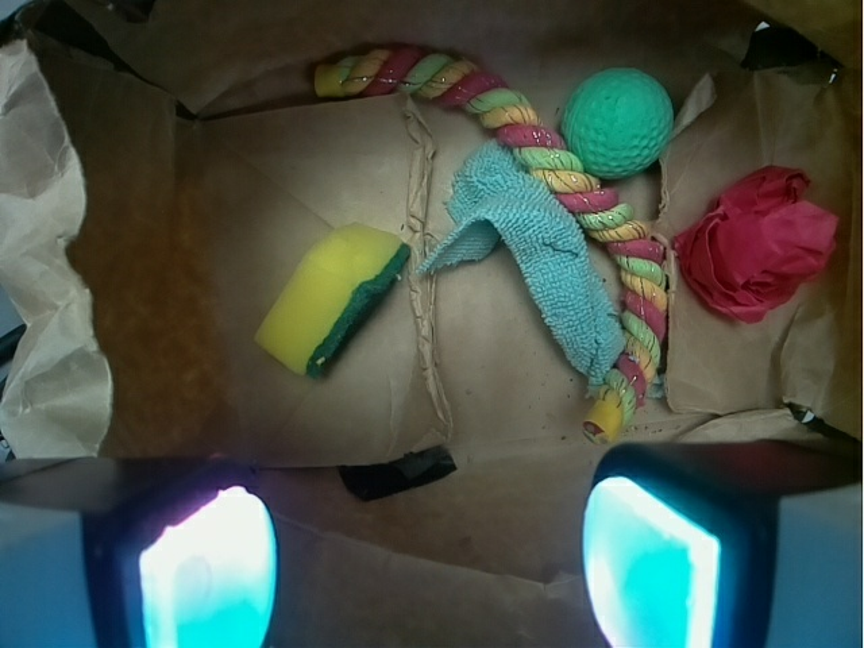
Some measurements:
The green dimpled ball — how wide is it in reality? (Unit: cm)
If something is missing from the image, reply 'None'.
3.8 cm
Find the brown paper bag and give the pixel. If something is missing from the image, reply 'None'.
(123,299)
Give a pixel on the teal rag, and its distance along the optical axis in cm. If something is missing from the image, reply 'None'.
(540,258), 17.0 cm
